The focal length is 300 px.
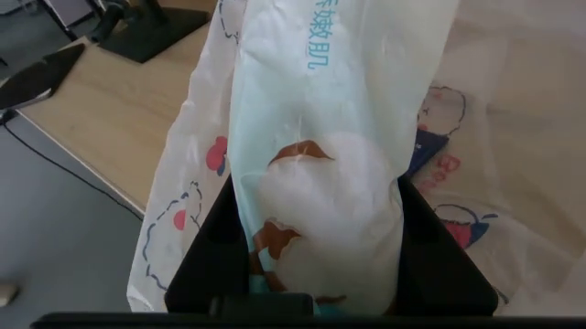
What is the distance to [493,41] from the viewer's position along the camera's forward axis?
0.357 m

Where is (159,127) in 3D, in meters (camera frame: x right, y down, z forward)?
(-0.182, -0.054, 0.409)

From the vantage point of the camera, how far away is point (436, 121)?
0.289 m

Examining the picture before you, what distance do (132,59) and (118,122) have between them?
217 mm

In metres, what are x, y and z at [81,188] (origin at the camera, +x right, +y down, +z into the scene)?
(-1.394, 0.145, 1.963)

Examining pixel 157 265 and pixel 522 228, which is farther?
pixel 522 228

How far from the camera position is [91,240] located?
5.376ft

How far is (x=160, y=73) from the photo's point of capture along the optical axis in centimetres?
52.6

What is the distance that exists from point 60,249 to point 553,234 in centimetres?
210.9

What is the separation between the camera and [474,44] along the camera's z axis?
0.358 m

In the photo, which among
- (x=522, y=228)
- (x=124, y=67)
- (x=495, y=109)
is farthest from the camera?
(x=124, y=67)

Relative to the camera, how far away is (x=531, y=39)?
1.138ft

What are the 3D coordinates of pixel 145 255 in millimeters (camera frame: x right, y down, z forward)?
(-82, 49, 166)

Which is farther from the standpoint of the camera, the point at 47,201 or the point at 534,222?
the point at 47,201

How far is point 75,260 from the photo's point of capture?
158.4 centimetres

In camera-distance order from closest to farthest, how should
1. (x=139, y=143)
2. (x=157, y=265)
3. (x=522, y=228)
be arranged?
(x=157, y=265) → (x=522, y=228) → (x=139, y=143)

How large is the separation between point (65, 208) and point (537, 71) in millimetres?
2327

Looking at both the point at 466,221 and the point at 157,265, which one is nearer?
the point at 157,265

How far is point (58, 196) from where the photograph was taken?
1980mm

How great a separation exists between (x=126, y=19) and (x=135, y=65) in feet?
0.880

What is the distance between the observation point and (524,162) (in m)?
0.233

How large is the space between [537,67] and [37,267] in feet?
7.243

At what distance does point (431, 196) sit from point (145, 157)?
0.324 meters
